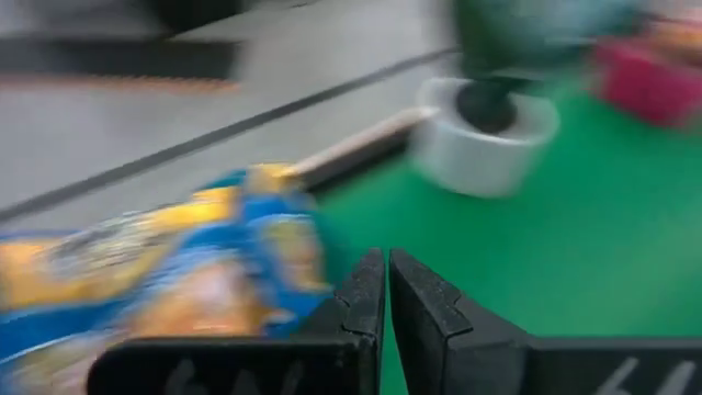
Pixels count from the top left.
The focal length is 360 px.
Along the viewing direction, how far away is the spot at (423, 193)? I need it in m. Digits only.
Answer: 0.345
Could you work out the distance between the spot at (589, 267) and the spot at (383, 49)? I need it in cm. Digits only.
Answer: 199.2
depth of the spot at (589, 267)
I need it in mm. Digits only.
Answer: 301
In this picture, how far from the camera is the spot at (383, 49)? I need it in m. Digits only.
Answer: 2.060
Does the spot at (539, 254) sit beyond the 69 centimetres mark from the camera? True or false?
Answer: false
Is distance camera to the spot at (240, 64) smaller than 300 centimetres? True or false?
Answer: true
